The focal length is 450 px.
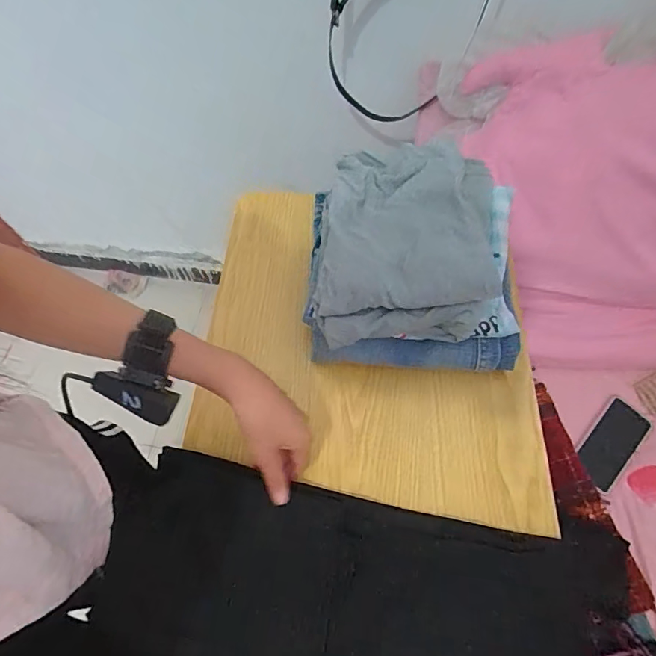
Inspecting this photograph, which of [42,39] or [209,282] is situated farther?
[209,282]

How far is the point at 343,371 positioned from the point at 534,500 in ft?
0.788

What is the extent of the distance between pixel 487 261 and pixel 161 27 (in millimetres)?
791

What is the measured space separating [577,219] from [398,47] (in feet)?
1.560

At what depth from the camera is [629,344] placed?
77.6cm

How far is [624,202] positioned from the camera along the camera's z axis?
0.635 m

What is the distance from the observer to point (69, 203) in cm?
129.2

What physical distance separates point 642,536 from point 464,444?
45.9 cm

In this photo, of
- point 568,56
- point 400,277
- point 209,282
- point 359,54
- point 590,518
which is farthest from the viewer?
point 209,282

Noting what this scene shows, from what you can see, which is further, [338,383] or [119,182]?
[119,182]

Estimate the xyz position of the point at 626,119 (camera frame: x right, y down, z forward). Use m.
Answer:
(0.377, -0.263, 0.564)

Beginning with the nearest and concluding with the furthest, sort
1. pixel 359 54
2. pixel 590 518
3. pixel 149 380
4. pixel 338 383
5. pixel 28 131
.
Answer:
1. pixel 149 380
2. pixel 338 383
3. pixel 590 518
4. pixel 359 54
5. pixel 28 131

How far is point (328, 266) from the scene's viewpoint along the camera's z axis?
0.507m

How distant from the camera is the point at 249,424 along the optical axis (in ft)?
1.254

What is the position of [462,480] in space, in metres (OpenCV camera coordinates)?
(0.140, 0.158, 0.464)

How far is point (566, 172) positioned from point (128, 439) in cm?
74.6

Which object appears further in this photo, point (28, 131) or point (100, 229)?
point (100, 229)

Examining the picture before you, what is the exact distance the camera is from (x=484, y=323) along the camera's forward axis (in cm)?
47.5

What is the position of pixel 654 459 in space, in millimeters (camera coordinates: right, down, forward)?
(547, 221, 746)

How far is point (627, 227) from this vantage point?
2.145 ft

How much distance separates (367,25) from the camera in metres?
0.787

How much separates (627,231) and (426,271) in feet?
1.332

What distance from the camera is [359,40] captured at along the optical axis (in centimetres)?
83.0
